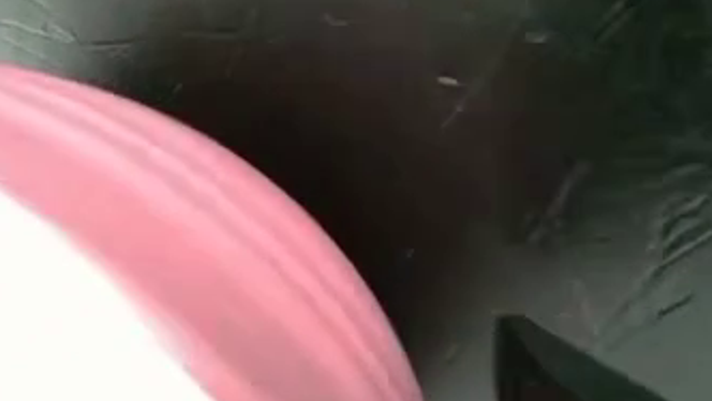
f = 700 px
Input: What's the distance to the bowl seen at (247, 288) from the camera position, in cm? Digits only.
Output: 7.6
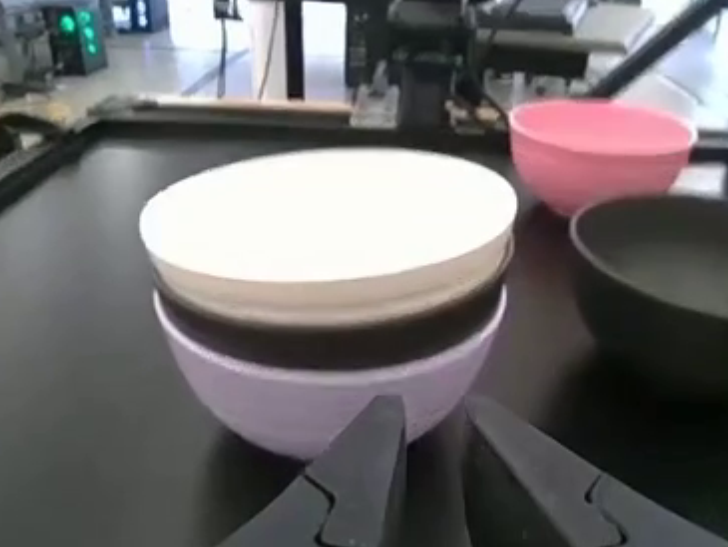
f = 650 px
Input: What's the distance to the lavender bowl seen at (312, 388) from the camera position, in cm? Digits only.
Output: 22.5
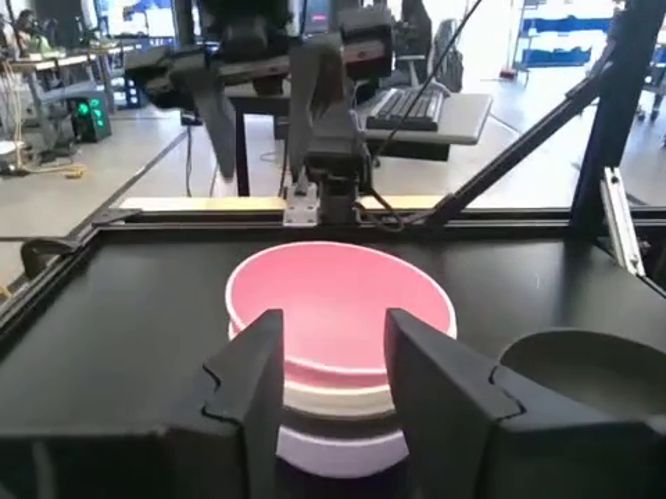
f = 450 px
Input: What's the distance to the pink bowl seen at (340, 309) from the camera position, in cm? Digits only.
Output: 36.5
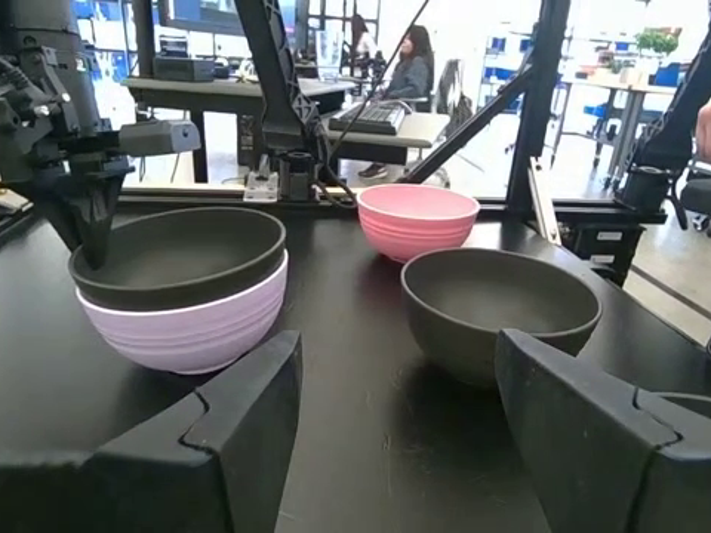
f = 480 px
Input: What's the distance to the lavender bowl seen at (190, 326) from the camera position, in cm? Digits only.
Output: 30.8
